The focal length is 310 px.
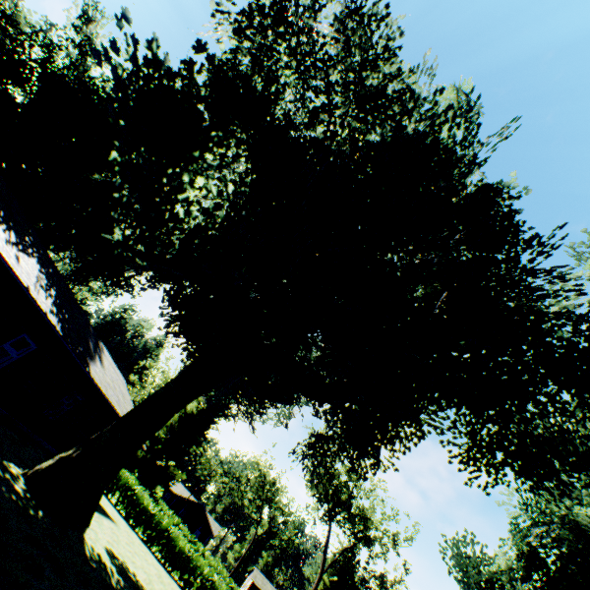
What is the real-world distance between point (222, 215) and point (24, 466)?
1369cm

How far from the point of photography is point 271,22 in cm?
1500

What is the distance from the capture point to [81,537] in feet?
36.4

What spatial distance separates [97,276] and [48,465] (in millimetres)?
27206

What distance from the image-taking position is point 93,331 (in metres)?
21.7

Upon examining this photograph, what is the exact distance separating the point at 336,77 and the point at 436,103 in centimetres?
694

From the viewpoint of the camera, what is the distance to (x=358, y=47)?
16.9m

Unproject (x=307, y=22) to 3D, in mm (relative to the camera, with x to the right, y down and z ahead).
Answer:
(502, -10872, 12834)

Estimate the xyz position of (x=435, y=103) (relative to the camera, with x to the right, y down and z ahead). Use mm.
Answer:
(6098, -8296, 13776)

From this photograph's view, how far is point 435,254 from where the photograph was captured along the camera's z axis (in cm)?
1246

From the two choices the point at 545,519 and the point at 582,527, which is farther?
the point at 545,519

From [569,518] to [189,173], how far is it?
29432mm

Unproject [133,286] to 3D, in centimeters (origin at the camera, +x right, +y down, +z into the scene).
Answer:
(-1489, -74, 2934)

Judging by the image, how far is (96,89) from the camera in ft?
94.1

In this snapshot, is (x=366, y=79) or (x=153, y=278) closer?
(x=366, y=79)

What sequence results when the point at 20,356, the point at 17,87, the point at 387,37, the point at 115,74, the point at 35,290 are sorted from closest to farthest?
the point at 115,74
the point at 35,290
the point at 20,356
the point at 387,37
the point at 17,87

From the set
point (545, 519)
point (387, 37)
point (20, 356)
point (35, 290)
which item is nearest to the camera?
point (35, 290)

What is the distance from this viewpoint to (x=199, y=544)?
140ft

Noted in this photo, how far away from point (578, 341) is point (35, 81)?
40.7 metres

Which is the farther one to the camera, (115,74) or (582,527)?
(582,527)

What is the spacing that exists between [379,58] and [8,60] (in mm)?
26563

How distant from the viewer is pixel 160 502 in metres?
43.8

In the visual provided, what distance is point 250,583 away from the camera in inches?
2562
